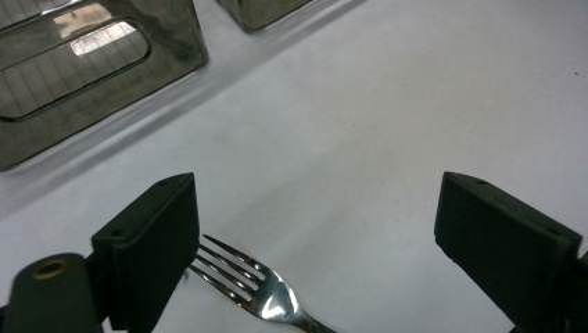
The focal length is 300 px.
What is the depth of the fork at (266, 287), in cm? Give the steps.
True size ≈ 2.3 cm
Edges: (252, 312), (275, 273)
Size in pixels = sqrt((275 - 252)^2 + (312 - 273)^2) = 45 px
Distance from the camera = focal length * true size / size in pixels = 300 * 2.3 / 45 = 15.3 cm
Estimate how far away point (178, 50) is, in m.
0.19
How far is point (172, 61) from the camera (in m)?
0.19
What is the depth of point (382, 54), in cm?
22.0
